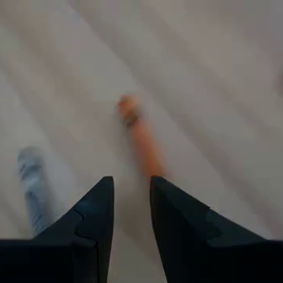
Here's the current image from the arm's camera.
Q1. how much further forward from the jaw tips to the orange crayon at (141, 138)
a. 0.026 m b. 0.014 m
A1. a.

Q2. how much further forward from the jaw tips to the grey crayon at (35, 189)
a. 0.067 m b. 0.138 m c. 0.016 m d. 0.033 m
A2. c.

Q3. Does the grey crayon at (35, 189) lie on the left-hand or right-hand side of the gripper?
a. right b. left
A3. b.

